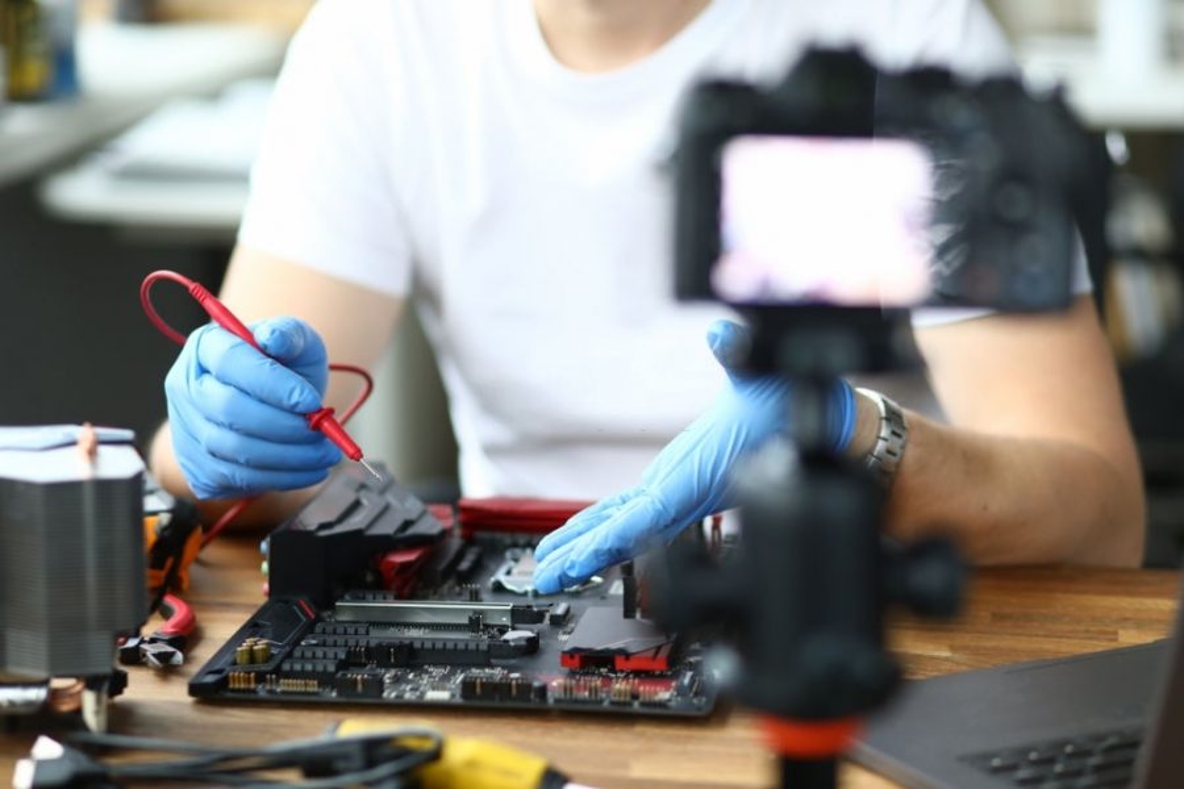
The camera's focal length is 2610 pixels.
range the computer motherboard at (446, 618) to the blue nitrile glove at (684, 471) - 0.15 m
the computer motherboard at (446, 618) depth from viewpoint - 1.37 m
